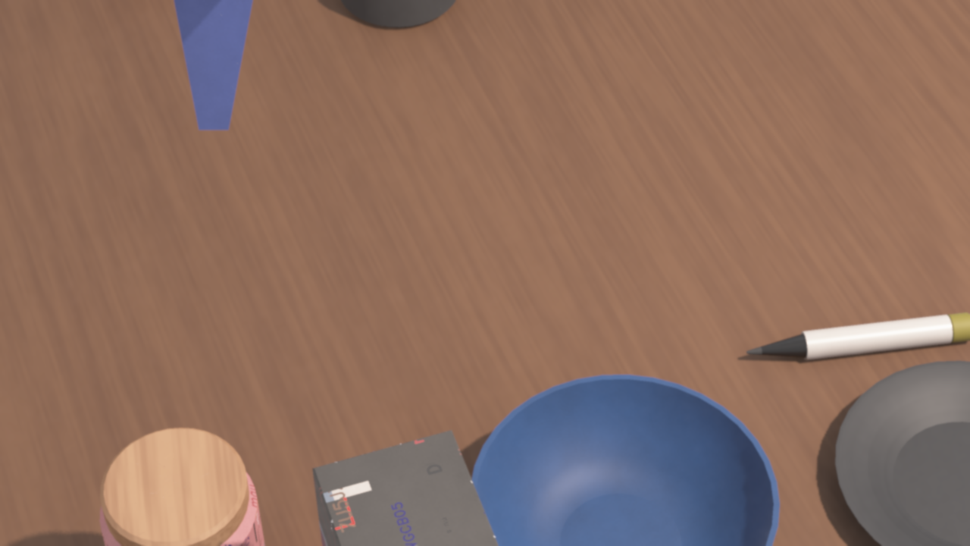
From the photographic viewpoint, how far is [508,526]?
1015mm

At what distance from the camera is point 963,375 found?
3.543 feet

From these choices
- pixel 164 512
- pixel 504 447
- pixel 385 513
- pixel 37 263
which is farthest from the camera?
pixel 37 263

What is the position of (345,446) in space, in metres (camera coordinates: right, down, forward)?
(-0.074, 0.092, 1.072)

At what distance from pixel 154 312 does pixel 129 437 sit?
0.286ft

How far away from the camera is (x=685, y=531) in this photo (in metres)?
1.028

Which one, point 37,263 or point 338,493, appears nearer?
point 338,493

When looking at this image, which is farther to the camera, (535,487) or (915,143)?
(915,143)

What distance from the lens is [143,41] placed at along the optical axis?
4.211 feet

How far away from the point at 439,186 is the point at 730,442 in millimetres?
266

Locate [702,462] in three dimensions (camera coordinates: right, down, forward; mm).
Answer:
(112, 98, 1039)

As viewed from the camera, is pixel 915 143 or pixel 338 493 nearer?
pixel 338 493

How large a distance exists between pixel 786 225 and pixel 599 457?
0.684 ft

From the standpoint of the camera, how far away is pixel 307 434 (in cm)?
107.7

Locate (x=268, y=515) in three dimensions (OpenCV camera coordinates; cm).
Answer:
(-11.2, 12.5, 104.3)

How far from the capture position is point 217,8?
794 millimetres

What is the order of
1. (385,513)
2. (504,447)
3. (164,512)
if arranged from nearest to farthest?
1. (385,513)
2. (164,512)
3. (504,447)

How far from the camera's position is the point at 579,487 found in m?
1.046

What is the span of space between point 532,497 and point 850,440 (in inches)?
6.67

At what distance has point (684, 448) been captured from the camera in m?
1.044

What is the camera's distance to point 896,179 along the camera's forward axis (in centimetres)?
119.6

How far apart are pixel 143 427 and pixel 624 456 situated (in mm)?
258

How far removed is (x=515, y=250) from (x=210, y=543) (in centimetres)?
32.3
